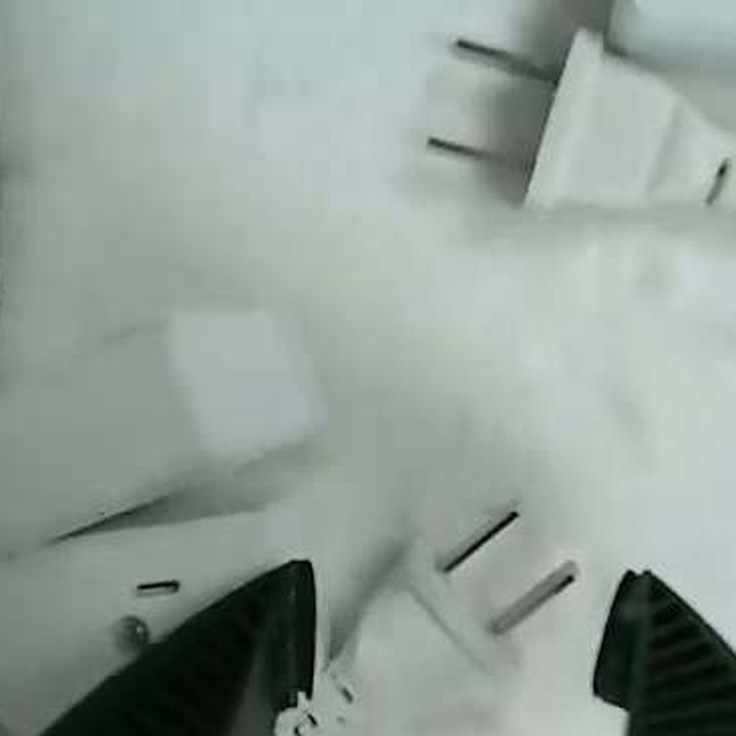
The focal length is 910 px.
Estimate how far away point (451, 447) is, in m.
0.148
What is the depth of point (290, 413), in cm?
14.0
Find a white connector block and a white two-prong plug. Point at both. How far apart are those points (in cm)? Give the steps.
White connector block: at (117, 441), depth: about 13.0 cm
White two-prong plug: at (431, 642), depth: about 15.4 cm
Gap in the image plane: about 5.8 cm
Depth gap = 15.4 - 13.0 = 2.4 cm
Distance = sqrt(gap in the image plane^2 + depth gap^2) = sqrt(5.8^2 + 2.4^2) = 6.3 cm
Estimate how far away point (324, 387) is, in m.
0.150
